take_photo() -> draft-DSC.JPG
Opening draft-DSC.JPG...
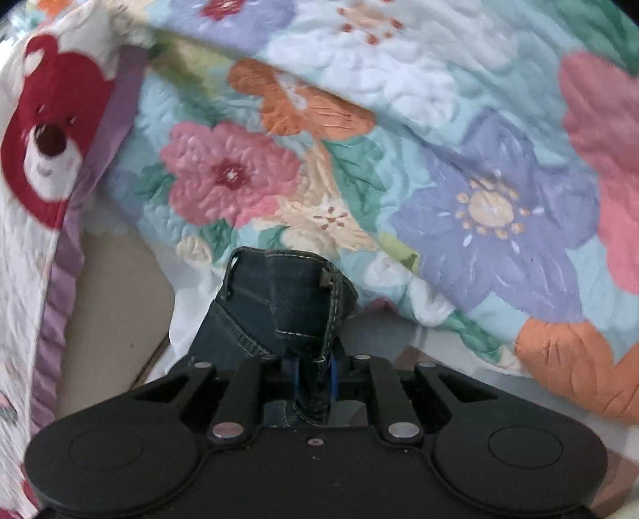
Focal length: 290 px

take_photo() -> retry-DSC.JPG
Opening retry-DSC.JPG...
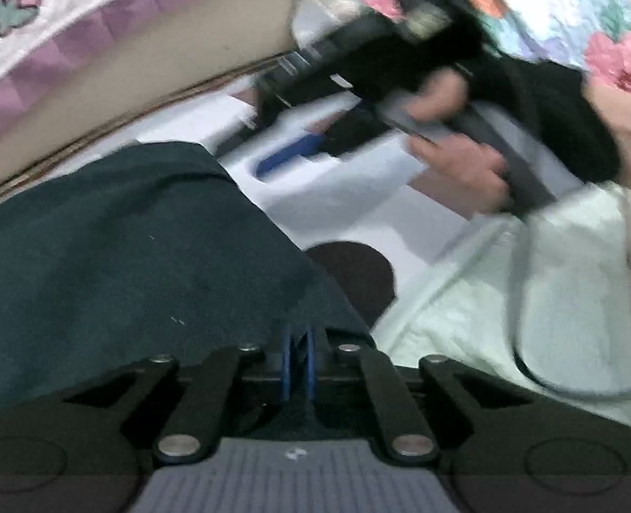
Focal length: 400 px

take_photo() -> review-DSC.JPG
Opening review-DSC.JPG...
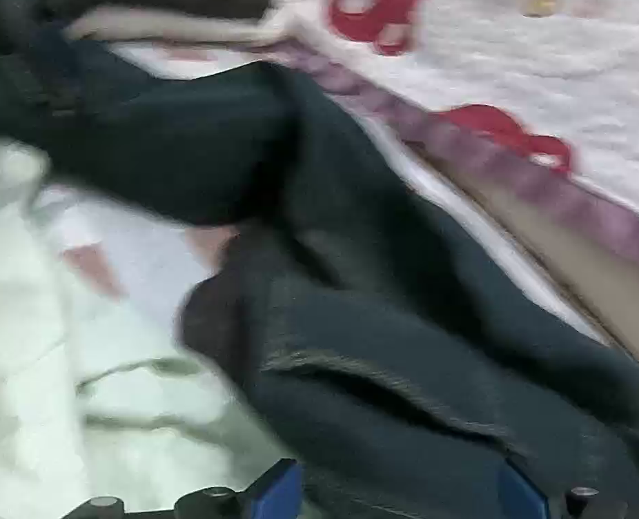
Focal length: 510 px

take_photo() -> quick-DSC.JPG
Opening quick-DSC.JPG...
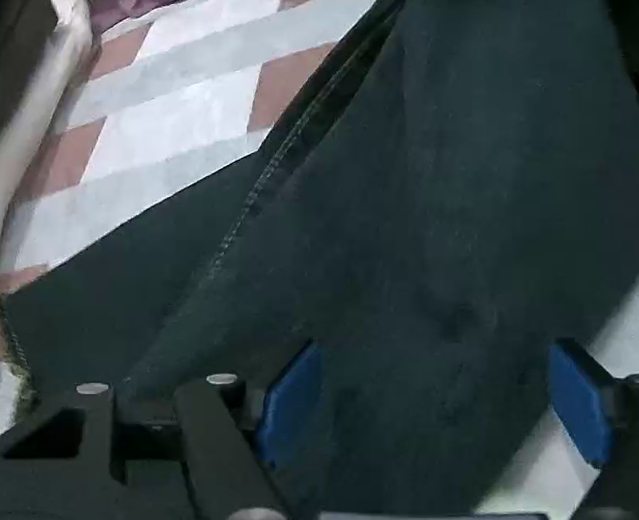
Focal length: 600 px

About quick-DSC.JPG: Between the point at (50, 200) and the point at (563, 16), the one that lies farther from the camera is the point at (50, 200).
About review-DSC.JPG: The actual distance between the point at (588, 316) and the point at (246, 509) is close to 19.6 in.
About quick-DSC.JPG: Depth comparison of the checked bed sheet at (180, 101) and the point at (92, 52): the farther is the point at (92, 52).
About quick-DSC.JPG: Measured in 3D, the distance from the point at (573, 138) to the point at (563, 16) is 1.8 in.
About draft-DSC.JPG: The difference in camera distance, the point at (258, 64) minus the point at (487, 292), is 4.0 in.
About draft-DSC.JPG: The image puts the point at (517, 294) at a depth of 4.7 in.
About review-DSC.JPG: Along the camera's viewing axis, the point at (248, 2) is 27.1 in out.
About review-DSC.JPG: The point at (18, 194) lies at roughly 12.1 in from the camera.
